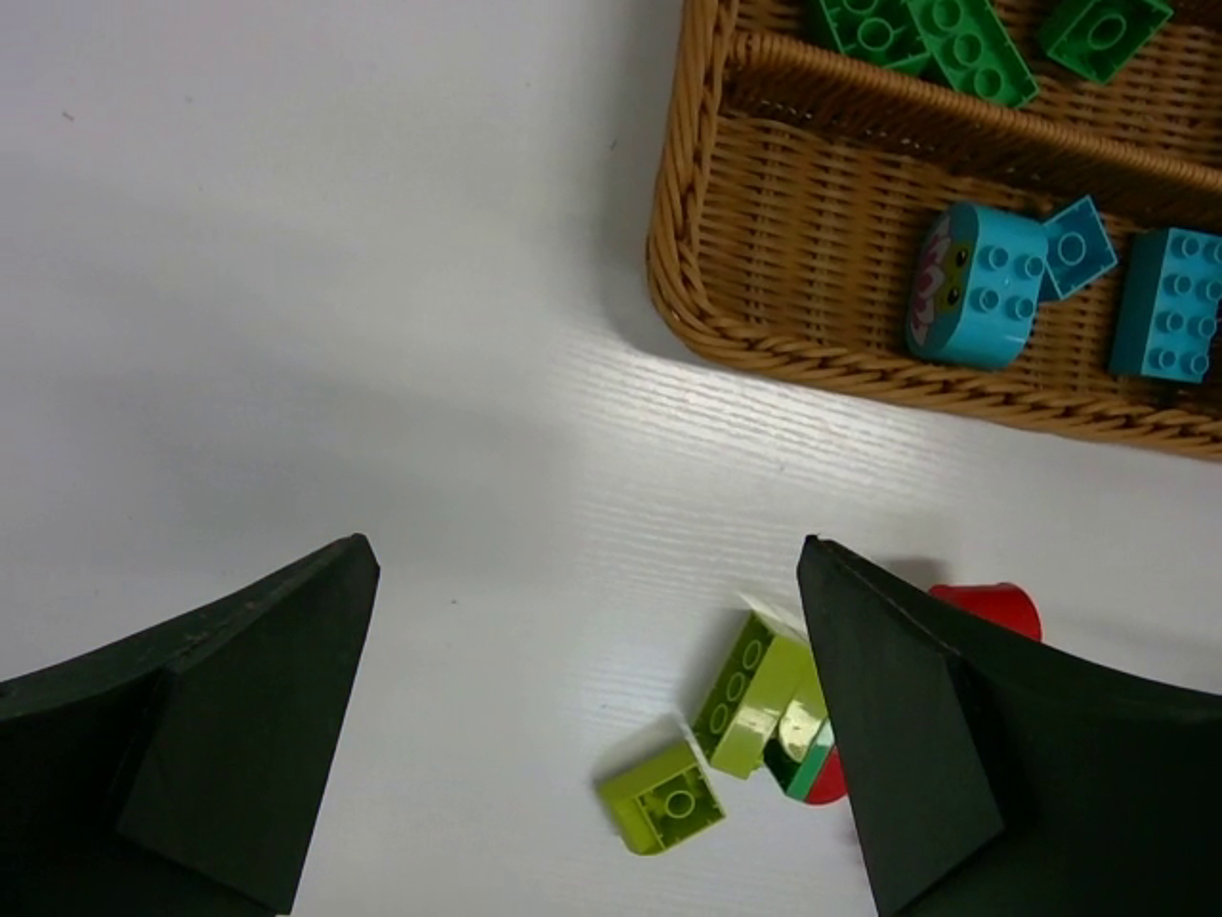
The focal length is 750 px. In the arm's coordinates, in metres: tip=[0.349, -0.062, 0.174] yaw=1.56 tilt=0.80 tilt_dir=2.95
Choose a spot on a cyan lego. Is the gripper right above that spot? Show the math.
Cyan lego: pixel (1173, 287)
Going straight down, the gripper lands at: (530, 469)
Error right in the image ≈ 0.273 m
Error up in the image ≈ 0.075 m
Image right, in the arm's axes = (cos(yaw), sin(yaw)) = (cos(1.56), sin(1.56)) = (0.011, 1.000)
Image up, in the arm's axes = (-sin(yaw), cos(yaw)) = (-1.000, 0.011)
Move = error right · image right + error up · image up = 0.273 · (0.011, 1.000) + 0.075 · (-1.000, 0.011) = (-0.072, 0.274) m
New position = tip + move = (0.349, -0.062) + (-0.072, 0.274) = (0.277, 0.212) m
Distance to move = √((-0.072)² + 0.274²) = 0.283 m
Lined up (within 0.02 m)? 0.283 ≥ 0.02, so no
